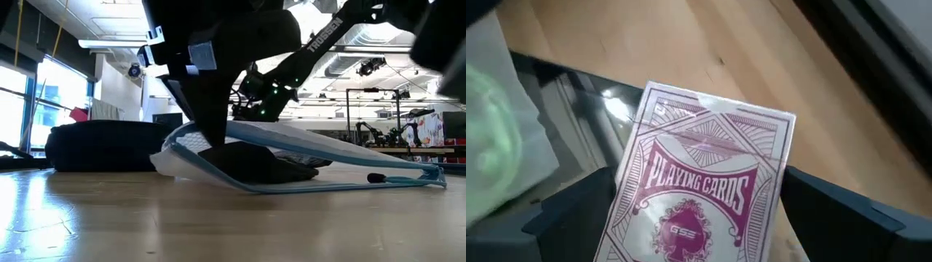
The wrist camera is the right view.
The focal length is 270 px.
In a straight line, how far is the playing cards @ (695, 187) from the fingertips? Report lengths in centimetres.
about 0.5cm
